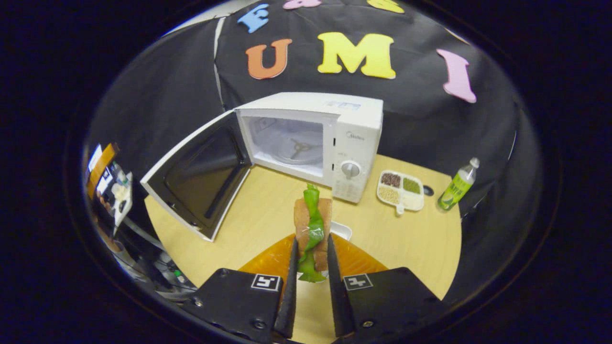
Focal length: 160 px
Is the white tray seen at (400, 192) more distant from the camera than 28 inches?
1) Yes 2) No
2
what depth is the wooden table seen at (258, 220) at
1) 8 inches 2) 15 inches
2
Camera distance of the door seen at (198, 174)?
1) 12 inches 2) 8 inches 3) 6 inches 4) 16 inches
1
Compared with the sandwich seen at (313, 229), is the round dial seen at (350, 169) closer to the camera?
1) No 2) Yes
1
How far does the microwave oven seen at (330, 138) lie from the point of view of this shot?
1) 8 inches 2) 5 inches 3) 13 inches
3
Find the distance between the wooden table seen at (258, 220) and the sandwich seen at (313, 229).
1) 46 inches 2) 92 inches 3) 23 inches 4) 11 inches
4
